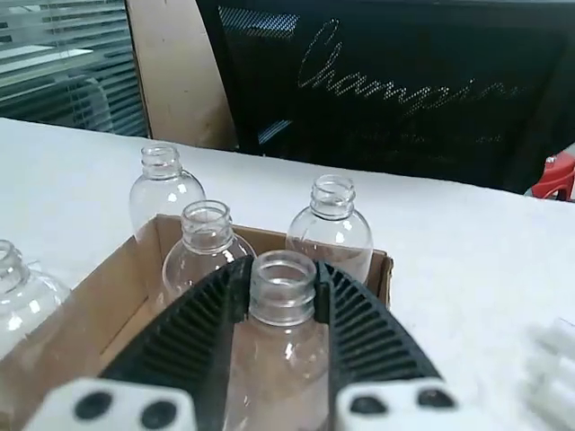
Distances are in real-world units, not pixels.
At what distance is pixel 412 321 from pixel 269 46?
1.274ft

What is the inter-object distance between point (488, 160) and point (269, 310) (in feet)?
1.56

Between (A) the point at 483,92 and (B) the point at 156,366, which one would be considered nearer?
(B) the point at 156,366

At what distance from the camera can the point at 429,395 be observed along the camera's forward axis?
0.254 ft

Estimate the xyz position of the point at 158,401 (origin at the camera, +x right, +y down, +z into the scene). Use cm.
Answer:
(-2.5, 3.4, 7.4)

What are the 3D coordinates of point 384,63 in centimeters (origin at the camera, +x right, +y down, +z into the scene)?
(10.3, -17.6, 46.8)

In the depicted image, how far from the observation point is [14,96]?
0.87 meters

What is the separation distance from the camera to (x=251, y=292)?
0.13 metres

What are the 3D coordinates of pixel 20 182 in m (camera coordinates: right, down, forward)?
(-0.278, -0.033, 0.411)

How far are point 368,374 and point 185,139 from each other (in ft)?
4.13

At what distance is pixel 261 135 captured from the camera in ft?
2.03

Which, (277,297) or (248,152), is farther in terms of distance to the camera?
(248,152)

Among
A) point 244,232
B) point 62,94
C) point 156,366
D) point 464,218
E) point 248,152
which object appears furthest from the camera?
point 62,94

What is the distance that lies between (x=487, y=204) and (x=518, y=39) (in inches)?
6.72

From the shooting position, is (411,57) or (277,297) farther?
(411,57)

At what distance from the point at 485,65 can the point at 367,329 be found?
42.9 centimetres

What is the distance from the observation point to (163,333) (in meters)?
0.10

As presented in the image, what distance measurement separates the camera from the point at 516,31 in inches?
15.83

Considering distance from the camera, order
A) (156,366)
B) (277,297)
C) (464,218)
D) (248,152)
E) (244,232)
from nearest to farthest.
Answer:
(156,366)
(277,297)
(244,232)
(464,218)
(248,152)

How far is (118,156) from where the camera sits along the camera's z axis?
47.2 centimetres

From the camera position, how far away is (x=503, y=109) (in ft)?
1.54

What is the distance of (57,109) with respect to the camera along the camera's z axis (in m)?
0.97

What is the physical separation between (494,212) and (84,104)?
100.6 cm
